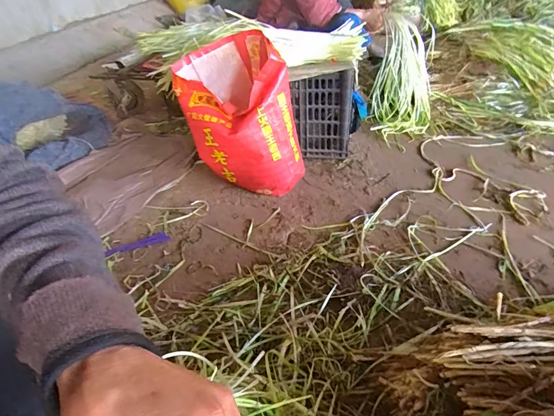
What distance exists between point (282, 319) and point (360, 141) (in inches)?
32.83

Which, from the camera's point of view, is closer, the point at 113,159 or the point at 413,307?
the point at 413,307

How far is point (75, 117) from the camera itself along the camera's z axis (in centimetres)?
145.7

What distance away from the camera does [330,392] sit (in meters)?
0.557

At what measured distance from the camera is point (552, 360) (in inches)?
15.12

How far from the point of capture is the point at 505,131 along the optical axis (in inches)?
53.84

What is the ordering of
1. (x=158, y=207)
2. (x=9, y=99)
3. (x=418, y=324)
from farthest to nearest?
1. (x=9, y=99)
2. (x=158, y=207)
3. (x=418, y=324)

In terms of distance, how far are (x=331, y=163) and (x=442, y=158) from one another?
1.227ft

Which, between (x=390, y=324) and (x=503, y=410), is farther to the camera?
(x=390, y=324)

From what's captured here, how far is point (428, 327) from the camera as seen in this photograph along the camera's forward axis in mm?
674

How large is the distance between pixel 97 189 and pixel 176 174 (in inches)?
9.52

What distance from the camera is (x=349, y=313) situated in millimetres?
712

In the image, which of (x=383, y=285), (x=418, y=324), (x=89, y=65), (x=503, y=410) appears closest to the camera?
(x=503, y=410)

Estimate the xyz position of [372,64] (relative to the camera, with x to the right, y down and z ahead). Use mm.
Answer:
(549, -826, 2075)

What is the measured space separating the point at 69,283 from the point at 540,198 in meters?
1.168

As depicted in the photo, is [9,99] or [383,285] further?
[9,99]

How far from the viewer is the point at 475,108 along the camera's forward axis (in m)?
1.447

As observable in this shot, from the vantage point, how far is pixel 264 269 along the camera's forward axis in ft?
2.705

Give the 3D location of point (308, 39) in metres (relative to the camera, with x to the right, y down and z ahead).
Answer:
(0.104, -0.546, 1.171)

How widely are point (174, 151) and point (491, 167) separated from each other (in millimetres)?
1066

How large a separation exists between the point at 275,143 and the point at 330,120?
0.966ft

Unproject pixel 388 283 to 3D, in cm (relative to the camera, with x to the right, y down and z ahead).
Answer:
(23.9, 16.0, 76.9)

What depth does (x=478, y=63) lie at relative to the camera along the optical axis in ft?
4.727
